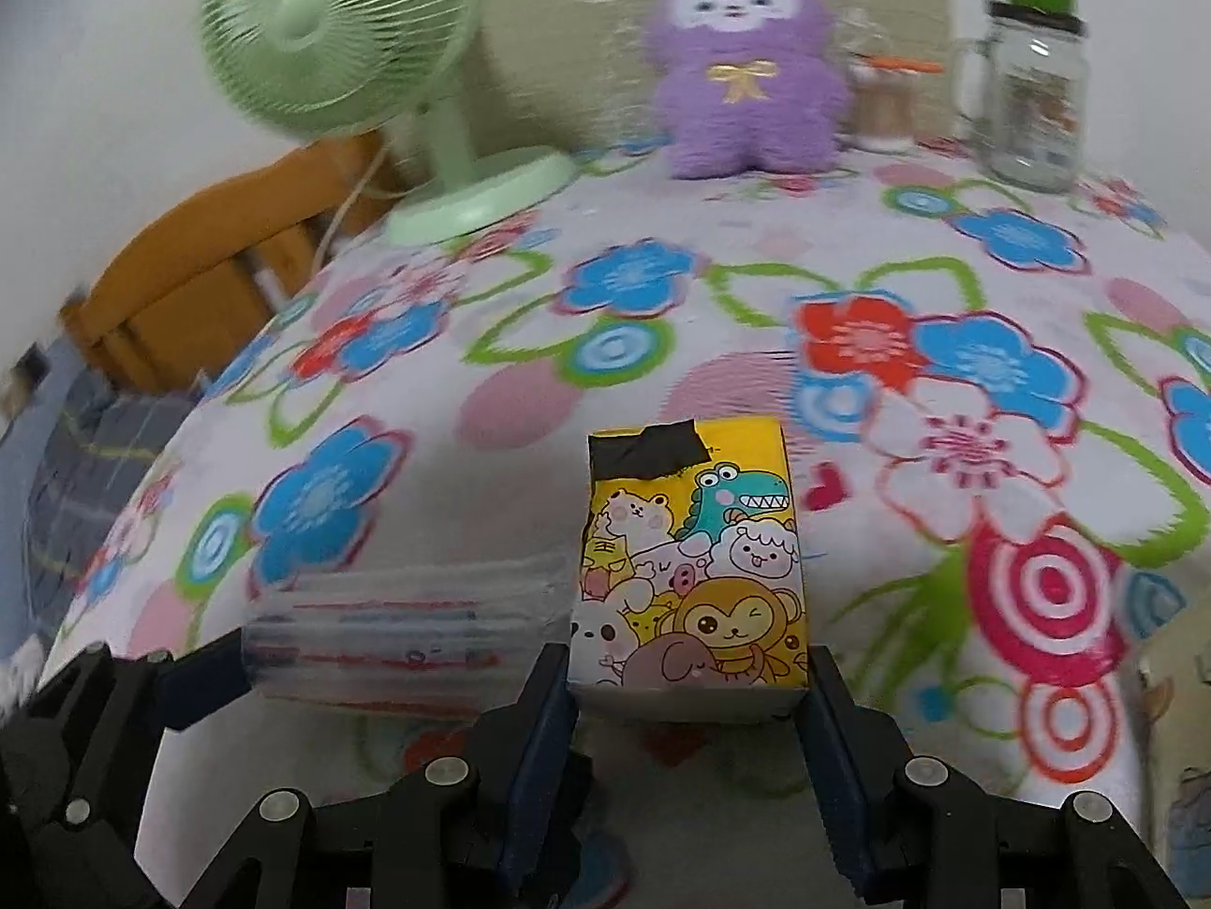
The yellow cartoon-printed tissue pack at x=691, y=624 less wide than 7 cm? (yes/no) Yes
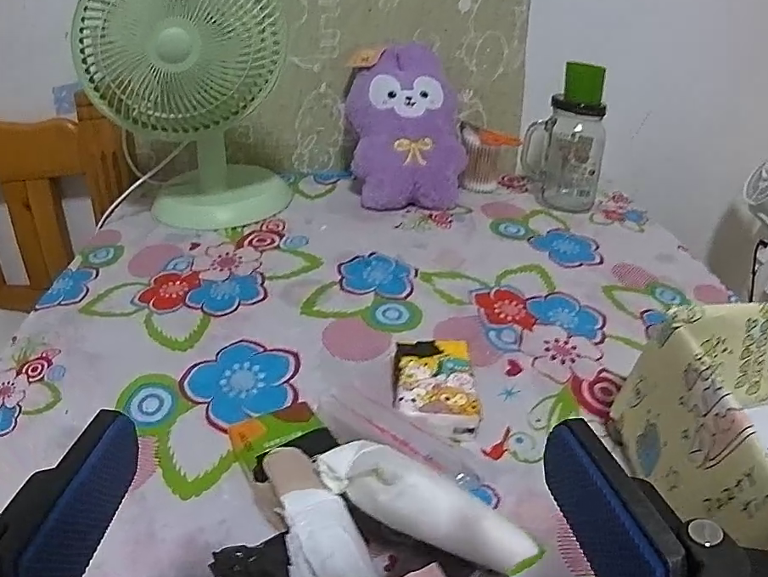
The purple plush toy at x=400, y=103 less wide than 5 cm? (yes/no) No
